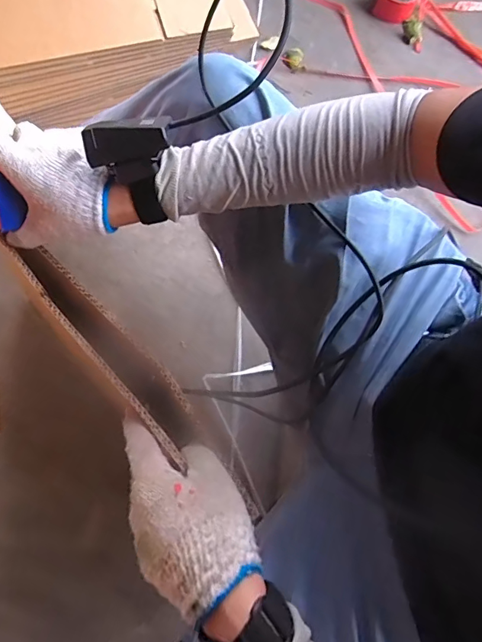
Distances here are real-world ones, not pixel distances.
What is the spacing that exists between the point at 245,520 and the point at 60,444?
413 mm

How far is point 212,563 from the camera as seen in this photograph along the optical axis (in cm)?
32.0

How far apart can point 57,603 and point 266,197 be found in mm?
582

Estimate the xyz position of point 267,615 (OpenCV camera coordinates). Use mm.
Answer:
(13, 171, 314)

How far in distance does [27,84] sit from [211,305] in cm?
46.8

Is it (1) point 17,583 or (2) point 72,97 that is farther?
(2) point 72,97

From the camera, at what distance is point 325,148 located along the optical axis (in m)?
0.329

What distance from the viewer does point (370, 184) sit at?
361 millimetres

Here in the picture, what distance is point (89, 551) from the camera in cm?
63.4

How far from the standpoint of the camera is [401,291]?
0.450 m

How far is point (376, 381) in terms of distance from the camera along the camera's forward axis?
43.1 centimetres

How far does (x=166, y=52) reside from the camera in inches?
26.88

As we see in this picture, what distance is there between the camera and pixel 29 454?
64.5 cm

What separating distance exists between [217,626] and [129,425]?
0.473 ft

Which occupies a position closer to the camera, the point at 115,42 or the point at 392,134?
the point at 392,134

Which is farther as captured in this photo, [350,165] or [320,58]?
[320,58]

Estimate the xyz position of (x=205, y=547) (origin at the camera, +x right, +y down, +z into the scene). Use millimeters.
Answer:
(-26, 142, 325)

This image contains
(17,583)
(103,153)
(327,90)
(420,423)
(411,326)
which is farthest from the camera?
(327,90)

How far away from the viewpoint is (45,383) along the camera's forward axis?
0.679 meters

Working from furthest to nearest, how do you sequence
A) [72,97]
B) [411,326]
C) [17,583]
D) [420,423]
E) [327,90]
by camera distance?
[327,90]
[72,97]
[17,583]
[411,326]
[420,423]

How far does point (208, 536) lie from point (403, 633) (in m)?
0.191

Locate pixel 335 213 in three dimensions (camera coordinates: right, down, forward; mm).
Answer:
(88, -106, 426)

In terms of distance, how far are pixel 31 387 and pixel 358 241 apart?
0.516 m
